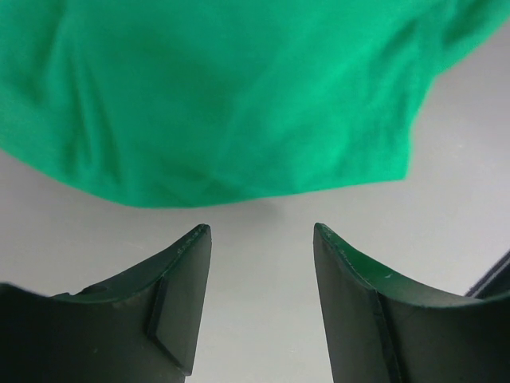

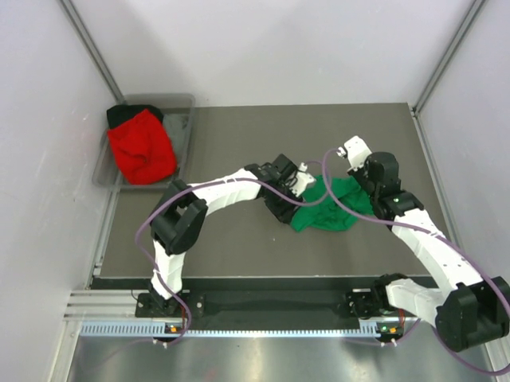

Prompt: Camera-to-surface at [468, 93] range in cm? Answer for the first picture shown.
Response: 16.8 centimeters

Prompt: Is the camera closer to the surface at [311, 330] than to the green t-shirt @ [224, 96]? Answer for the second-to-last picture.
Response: no

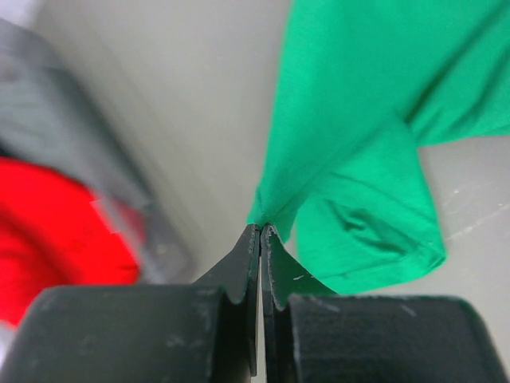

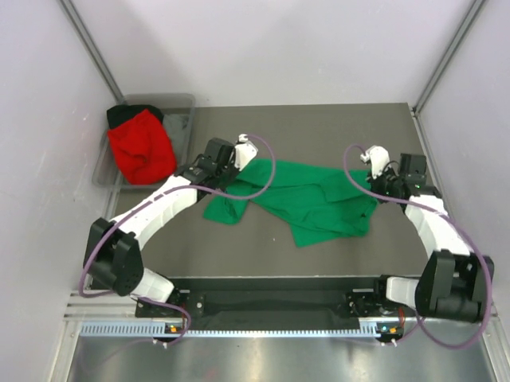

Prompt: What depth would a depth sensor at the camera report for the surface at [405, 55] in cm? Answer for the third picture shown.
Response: 22.7 centimeters

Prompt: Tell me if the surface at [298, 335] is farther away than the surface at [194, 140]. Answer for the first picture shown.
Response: yes

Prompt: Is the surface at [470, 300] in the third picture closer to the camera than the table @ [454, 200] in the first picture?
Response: no

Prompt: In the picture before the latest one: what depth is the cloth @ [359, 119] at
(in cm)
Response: 23.7 centimeters

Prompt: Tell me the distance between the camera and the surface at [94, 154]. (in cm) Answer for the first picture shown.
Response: 13.8 centimeters

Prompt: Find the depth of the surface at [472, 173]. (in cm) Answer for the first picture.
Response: 19.3 centimeters

